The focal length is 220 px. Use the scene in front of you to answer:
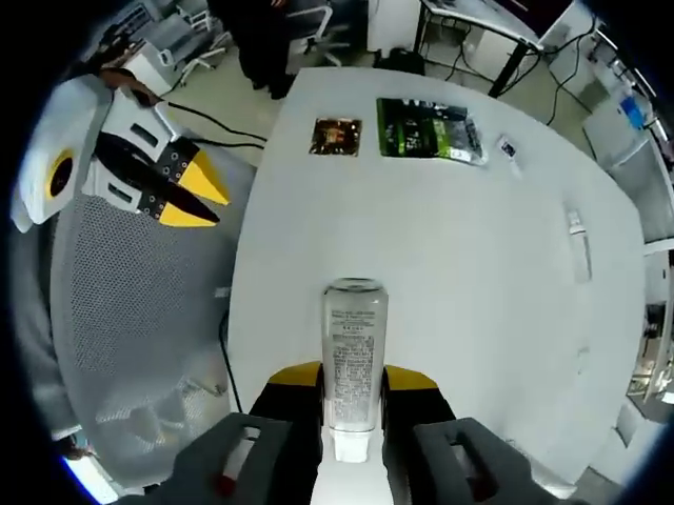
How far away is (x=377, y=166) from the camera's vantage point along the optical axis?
24.5 centimetres

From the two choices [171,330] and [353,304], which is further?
[171,330]

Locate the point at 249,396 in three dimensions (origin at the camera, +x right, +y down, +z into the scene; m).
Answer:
(-0.128, 0.166, 0.223)

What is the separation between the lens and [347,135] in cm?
25.1

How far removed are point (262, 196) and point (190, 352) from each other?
0.222m

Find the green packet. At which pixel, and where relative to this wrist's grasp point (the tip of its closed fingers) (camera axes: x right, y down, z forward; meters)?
(429,129), offset (0.094, -0.236, 0.119)

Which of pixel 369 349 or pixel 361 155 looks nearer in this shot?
pixel 369 349

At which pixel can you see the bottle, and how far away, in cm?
[355, 352], 9.0 cm

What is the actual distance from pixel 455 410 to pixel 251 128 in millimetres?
1540

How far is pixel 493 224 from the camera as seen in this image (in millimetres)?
235

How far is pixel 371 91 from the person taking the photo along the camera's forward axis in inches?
10.21

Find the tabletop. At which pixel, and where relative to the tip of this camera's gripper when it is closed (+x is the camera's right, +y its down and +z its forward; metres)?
[442,253], offset (0.091, -0.068, 0.106)

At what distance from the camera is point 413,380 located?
0.281ft

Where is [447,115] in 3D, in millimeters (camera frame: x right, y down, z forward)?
(140, -218, 250)

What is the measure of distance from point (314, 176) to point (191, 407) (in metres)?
0.347

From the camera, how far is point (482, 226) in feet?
0.772

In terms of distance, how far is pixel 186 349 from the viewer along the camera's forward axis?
0.691 feet

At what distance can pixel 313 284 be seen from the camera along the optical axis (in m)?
0.234

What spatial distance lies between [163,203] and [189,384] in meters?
0.235

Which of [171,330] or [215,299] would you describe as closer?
[171,330]
